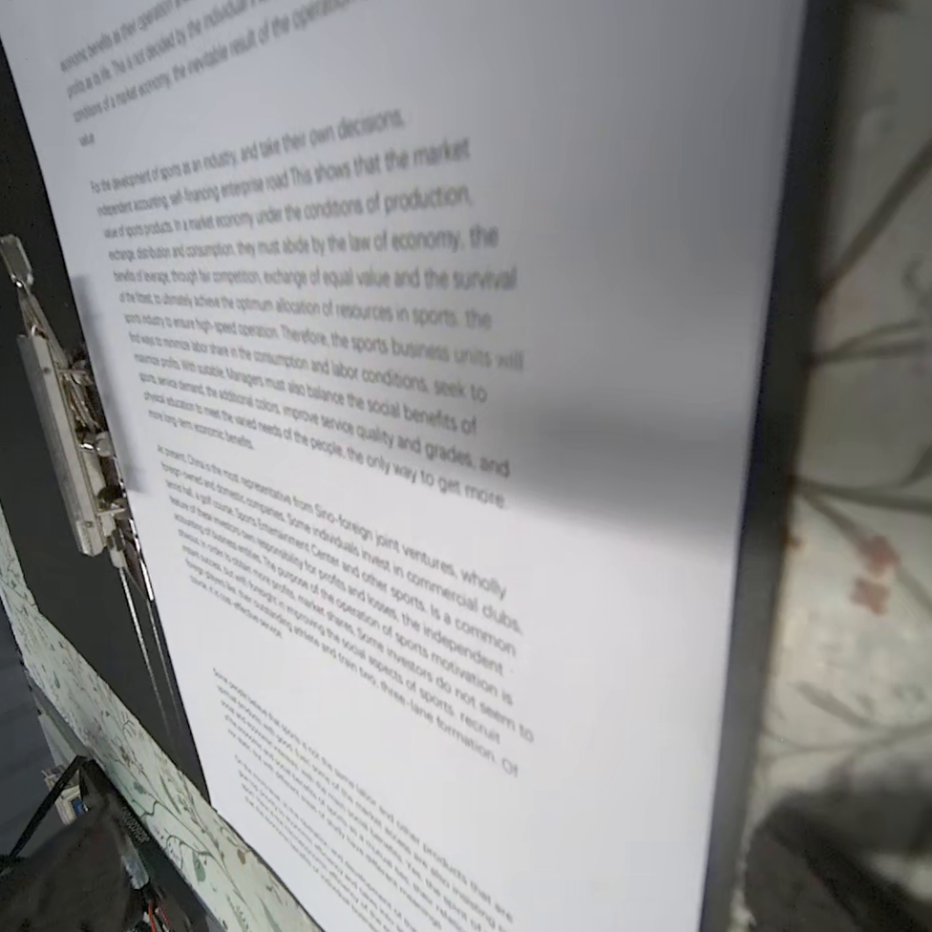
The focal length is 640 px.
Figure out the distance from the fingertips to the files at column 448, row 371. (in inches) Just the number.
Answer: 3
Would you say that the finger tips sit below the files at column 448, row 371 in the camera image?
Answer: yes
